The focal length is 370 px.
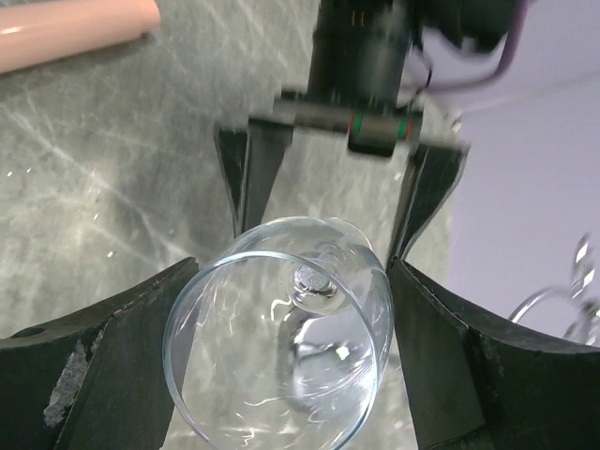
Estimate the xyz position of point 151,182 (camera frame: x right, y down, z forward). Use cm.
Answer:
(-12.7, -3.3, 30.0)

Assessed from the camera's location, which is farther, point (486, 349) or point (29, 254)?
point (29, 254)

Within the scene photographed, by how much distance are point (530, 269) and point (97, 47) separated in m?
0.58

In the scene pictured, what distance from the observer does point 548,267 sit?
0.52 metres

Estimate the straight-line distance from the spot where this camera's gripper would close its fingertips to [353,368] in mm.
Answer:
45

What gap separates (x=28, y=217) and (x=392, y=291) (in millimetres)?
243

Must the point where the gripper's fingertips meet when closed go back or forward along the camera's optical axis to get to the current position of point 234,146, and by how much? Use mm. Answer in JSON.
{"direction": "forward", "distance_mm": 55}

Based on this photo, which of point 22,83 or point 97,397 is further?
point 22,83

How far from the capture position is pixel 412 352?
0.379 ft

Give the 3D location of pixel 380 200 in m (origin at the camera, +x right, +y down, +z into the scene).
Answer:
(0.100, -0.031, 0.505)

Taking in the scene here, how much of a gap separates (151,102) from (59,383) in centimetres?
28.6

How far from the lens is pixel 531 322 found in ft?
1.68

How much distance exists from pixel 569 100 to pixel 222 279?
66.9 cm

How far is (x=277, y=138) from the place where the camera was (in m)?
0.25

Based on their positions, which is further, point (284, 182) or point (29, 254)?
point (284, 182)

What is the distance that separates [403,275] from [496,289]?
1.665 feet

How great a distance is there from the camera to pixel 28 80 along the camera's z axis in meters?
0.25

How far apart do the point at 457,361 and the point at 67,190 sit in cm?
27.7

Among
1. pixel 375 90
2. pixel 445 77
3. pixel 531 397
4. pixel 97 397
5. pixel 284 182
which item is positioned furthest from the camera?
pixel 445 77

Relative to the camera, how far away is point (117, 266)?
10.95 inches

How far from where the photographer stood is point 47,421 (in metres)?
0.07

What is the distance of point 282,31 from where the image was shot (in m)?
0.41

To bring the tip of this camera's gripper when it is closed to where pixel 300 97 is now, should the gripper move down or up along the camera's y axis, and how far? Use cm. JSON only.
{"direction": "up", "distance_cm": 8.8}

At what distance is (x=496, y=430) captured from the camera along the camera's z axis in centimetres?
6.8

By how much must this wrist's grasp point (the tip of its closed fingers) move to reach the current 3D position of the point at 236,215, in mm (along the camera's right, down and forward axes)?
(-35, -23, 62)

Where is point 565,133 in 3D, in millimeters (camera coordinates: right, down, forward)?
(403, -139, 568)

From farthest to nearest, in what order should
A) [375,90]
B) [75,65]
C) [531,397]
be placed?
[75,65], [375,90], [531,397]
